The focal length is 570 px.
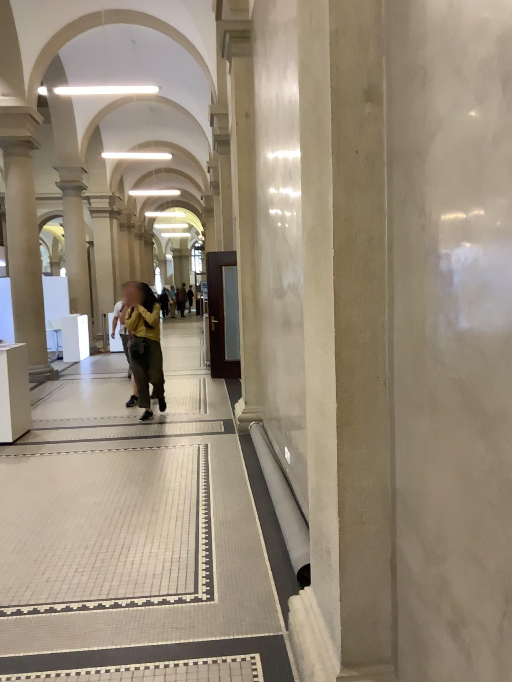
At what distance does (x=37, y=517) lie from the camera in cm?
390

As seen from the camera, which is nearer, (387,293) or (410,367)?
(410,367)

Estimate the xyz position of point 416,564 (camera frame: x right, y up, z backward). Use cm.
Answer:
(46, -66, -166)

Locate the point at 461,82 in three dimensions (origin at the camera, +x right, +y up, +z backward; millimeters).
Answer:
(452, 568, -1257)

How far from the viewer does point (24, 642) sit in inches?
100

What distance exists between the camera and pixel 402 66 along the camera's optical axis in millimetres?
1602

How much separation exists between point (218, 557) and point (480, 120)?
111 inches

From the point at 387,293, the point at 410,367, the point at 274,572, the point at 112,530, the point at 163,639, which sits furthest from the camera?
the point at 112,530

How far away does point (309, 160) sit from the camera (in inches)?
81.5

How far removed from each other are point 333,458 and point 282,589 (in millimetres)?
1340

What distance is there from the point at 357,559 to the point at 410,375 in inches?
27.3

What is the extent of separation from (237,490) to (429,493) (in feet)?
9.78

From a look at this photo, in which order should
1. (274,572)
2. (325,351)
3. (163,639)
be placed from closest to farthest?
(325,351), (163,639), (274,572)

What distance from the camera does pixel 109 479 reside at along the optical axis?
4.61 m

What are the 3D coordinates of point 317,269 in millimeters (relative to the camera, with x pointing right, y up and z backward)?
(220, 255, -2068)

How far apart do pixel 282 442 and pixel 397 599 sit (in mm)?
2497

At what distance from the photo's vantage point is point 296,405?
11.9 ft

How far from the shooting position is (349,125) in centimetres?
179

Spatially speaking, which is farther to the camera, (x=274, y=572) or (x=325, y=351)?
(x=274, y=572)

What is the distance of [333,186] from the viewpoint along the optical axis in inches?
71.7

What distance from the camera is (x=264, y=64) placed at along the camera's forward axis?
14.7ft

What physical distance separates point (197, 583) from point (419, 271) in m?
2.20

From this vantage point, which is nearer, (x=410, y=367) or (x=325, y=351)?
(x=410, y=367)
